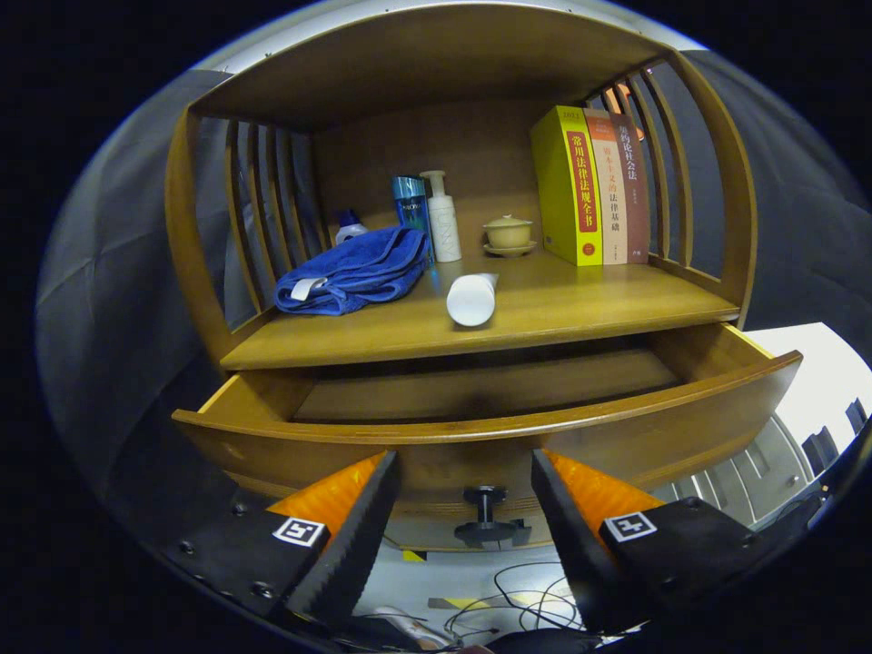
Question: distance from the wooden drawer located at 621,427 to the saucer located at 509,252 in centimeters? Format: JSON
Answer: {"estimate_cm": 40.6}

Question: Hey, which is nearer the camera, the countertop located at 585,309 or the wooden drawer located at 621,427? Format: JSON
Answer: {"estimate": "wooden drawer"}

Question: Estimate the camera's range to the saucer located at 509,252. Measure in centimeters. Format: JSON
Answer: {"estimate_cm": 48.2}

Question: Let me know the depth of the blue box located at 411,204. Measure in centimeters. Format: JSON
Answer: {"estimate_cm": 46.3}

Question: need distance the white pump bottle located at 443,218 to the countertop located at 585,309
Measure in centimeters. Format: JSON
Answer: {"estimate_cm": 36.1}

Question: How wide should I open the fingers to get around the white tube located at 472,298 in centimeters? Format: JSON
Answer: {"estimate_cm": 3.8}

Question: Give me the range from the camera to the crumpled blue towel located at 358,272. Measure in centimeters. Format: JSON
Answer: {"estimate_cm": 31.9}

